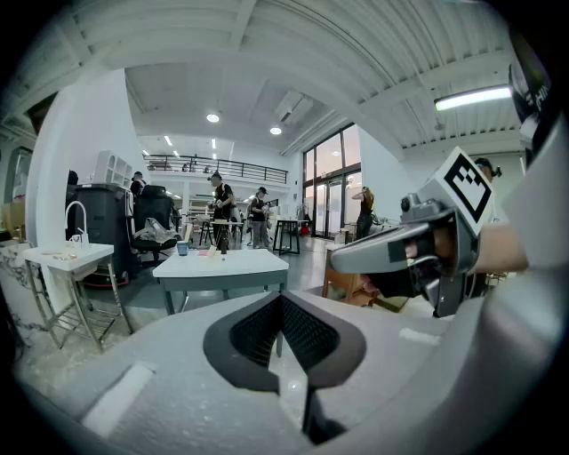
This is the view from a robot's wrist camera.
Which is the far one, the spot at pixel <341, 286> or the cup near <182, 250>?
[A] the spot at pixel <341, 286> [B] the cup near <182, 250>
[A]
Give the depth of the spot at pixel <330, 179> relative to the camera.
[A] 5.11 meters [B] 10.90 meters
[A]
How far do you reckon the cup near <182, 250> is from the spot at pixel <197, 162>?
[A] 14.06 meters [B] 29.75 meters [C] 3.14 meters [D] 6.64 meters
[D]
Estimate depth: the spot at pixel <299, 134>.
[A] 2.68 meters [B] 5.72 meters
[B]
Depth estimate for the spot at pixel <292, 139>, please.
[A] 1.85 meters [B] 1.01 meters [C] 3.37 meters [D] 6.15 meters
[D]
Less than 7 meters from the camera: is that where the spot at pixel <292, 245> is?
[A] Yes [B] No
[A]
